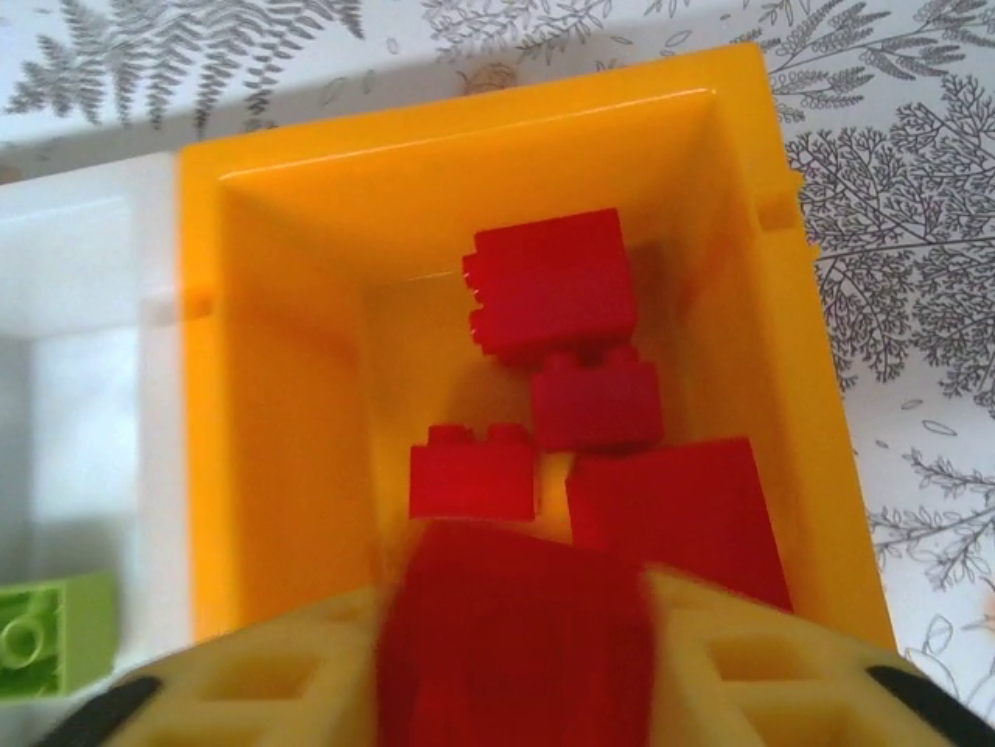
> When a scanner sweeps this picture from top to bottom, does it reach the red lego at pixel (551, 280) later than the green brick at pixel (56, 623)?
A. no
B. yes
A. no
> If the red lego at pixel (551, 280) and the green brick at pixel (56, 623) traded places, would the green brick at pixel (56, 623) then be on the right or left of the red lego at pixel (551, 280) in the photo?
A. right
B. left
A. right
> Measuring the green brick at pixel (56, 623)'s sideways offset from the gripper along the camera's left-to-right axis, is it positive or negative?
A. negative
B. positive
A. negative
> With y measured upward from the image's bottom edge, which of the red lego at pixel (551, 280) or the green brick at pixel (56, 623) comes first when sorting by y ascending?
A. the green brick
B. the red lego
A. the green brick
